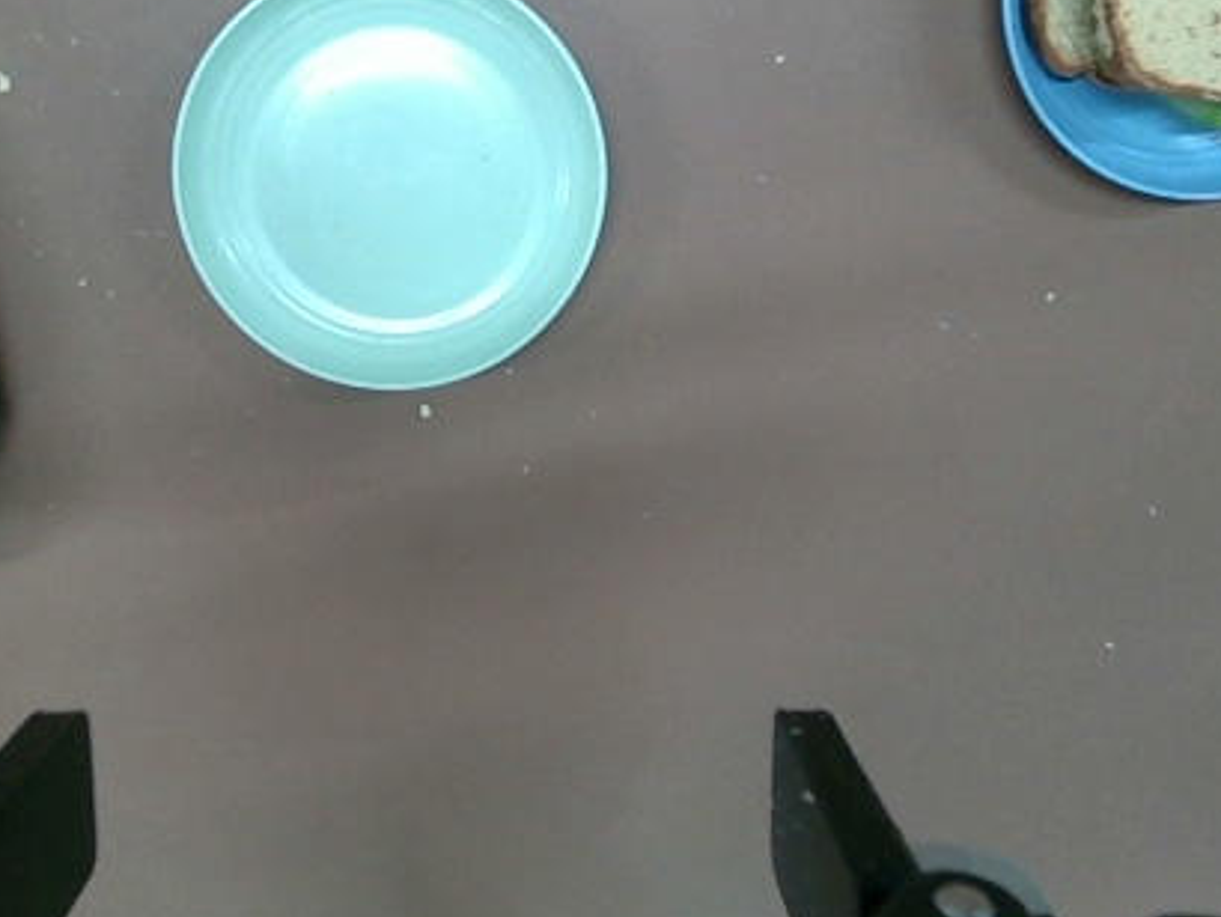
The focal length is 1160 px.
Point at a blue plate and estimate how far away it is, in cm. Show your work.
Position in the image: (391, 144)
Opposite edges: (174, 172), (606, 172)
Span in the image = 606 − 174 = 432 px
Real span ≈ 19.9 cm
Depth = focal length × real span ÷ span in the image = 1160 × 19.9 ÷ 432 = 53.4 cm
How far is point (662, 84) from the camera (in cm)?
54.5
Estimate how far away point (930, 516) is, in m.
0.585
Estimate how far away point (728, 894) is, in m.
0.624
